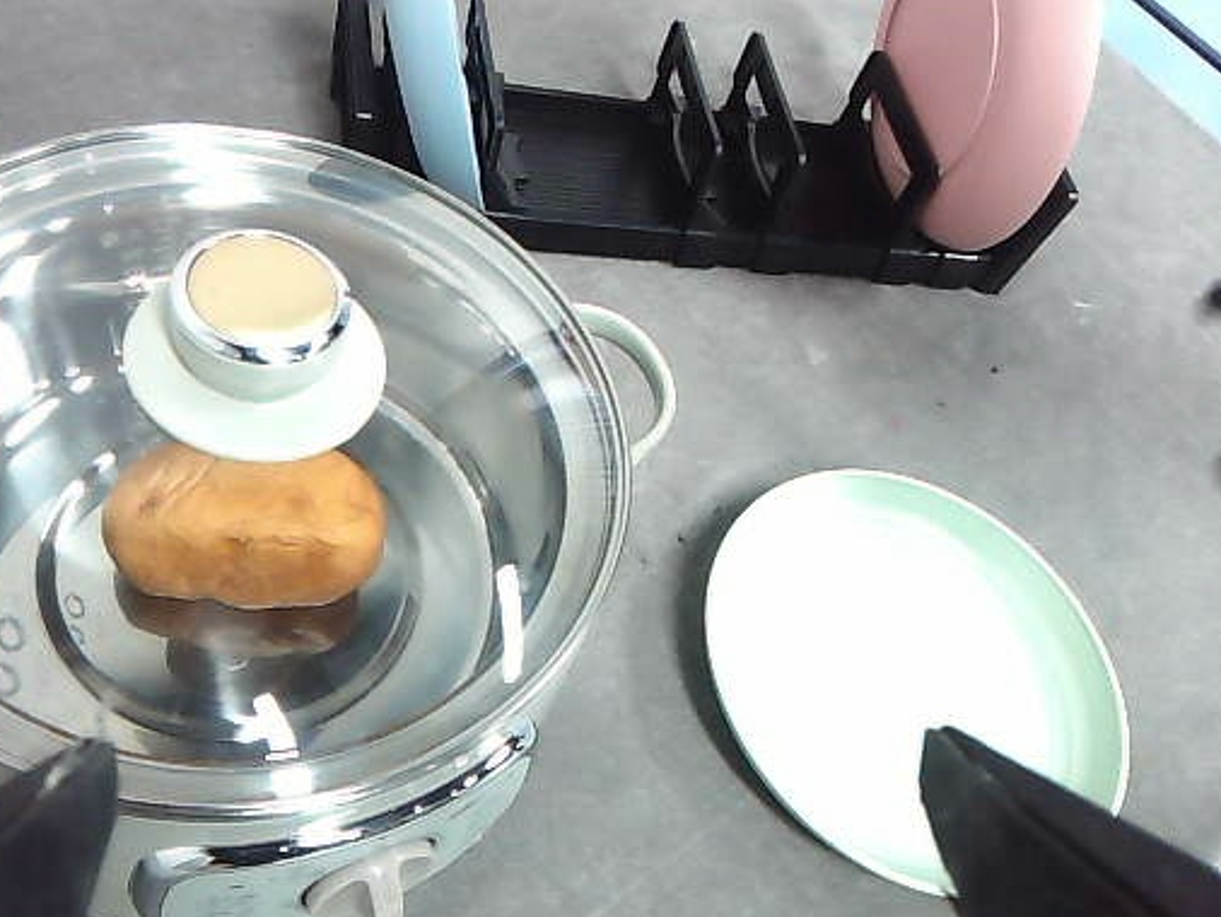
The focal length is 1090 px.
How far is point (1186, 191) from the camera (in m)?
0.800
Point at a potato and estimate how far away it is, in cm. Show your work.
Position in the image: (201, 524)
Opposite edges: (105, 521), (384, 534)
Apparent span = √((384 − 105)² + (534 − 521)²) = 279 px
True span ≈ 9.2 cm
Distance = focal length × true span / apparent span = 1090 × 9.2 / 279 = 35.9 cm
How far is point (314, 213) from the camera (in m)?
0.402
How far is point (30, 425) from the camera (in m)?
0.391
